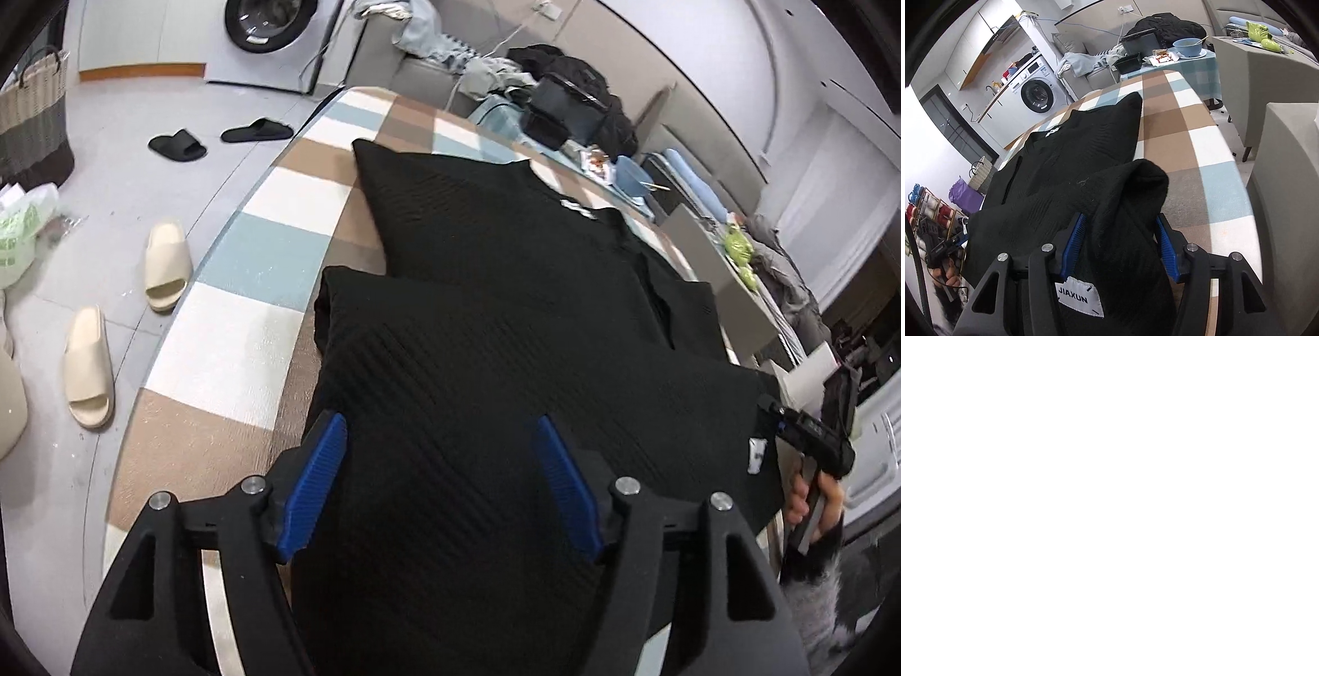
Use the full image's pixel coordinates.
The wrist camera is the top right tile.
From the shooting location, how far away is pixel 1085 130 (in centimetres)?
29.2

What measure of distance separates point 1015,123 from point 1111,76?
1724mm

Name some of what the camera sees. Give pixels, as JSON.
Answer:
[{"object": "white label", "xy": [1080, 297]}]

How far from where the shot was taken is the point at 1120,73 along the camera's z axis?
2.607 ft

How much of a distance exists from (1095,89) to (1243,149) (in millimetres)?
1373

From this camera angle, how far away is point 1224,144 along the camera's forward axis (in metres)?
0.15

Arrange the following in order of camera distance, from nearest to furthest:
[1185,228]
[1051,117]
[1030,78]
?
[1185,228], [1051,117], [1030,78]

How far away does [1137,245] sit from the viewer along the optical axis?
0.10 m

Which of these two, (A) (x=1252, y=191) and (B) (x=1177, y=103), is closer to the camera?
(A) (x=1252, y=191)

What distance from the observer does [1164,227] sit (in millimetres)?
99

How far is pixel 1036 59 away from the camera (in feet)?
4.11

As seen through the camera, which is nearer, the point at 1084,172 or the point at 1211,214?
the point at 1211,214

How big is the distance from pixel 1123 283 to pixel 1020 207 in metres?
0.21

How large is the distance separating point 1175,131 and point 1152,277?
0.18 meters

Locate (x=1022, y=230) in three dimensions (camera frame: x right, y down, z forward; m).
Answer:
(-0.144, 0.078, 0.193)

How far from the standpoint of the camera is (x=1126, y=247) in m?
0.10

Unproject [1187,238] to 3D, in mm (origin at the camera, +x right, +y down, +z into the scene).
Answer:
(59, 53, 121)

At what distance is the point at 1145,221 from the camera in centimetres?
11.6
